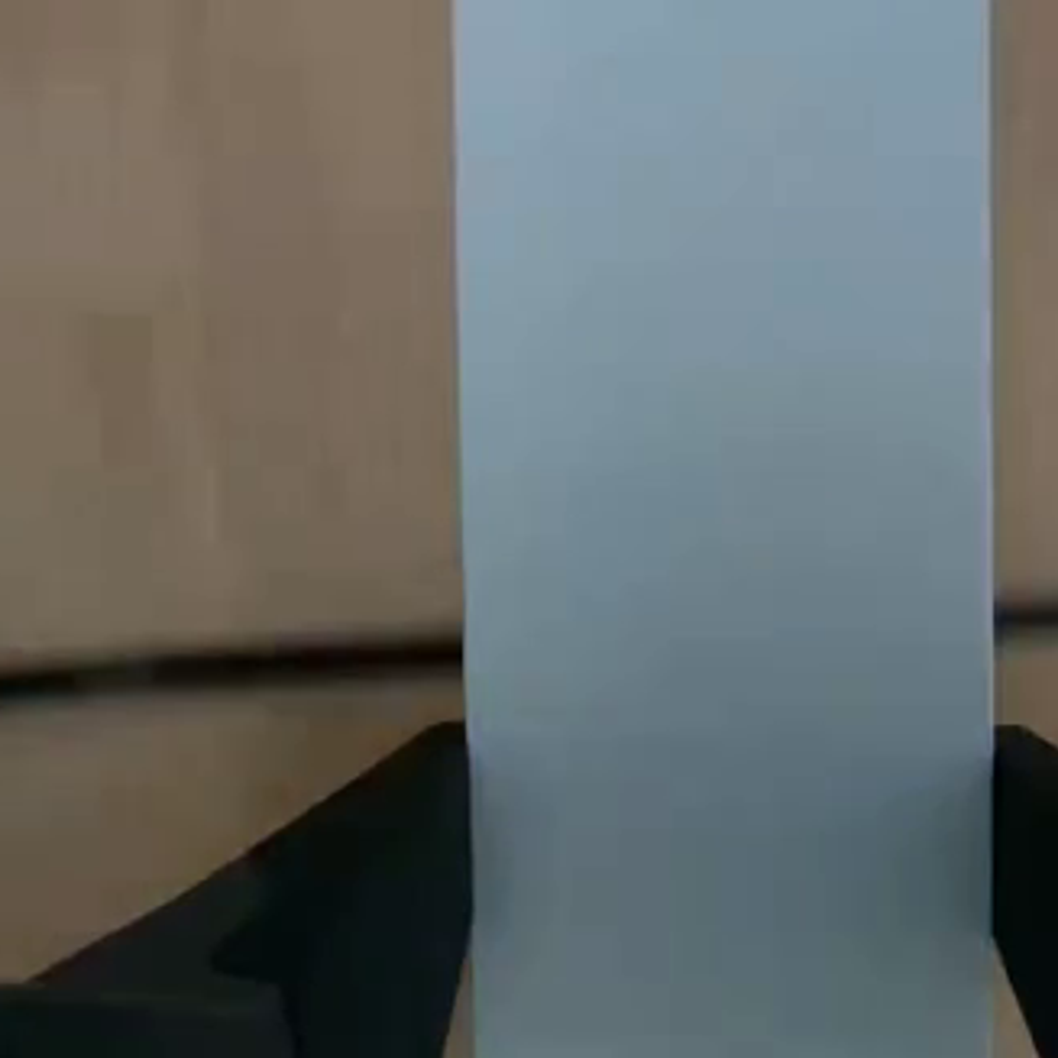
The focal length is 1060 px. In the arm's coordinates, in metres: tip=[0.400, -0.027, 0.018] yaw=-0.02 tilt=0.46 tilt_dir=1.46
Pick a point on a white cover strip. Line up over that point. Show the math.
White cover strip: at (729, 260)
Going straight down, the gripper lands at: (723, 763)
Offset right in the image ~ -0.001 m
Offset up in the image ~ 0.048 m
Image right, in the arm's axes = (cos(yaw), sin(yaw)) = (cos(-0.02), sin(-0.02)) = (1.000, -0.020)
Image up, in the arm's axes = (-sin(yaw), cos(yaw)) = (0.020, 1.000)
Move = offset right * image right + offset up * image up = -0.001 * (1.000, -0.020) + 0.048 * (0.020, 1.000) = (0.000, 0.048) m
New position = tip + move = (0.400, -0.027) + (0.000, 0.048) = (0.400, 0.021) m
Distance to move = sqrt(0.000**2 + 0.048**2) = 0.048 m
Lined up to begin with (within 0.02 m)? 0.048 >= 0.02, so no
